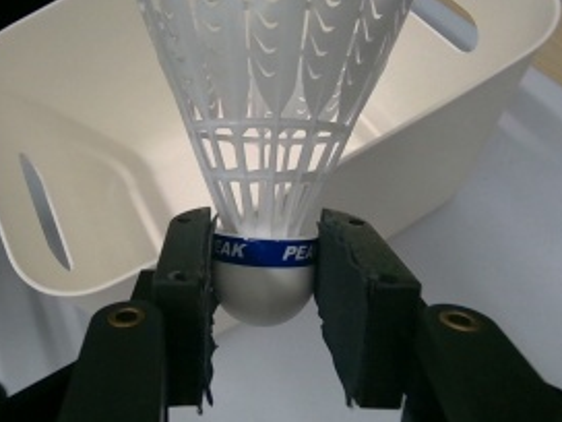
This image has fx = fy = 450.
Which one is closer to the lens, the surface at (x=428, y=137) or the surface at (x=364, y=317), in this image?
surface at (x=364, y=317)
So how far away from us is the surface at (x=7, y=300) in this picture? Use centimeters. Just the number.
31.7
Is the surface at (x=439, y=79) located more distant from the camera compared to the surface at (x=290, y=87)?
yep
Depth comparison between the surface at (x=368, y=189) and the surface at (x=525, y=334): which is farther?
surface at (x=525, y=334)
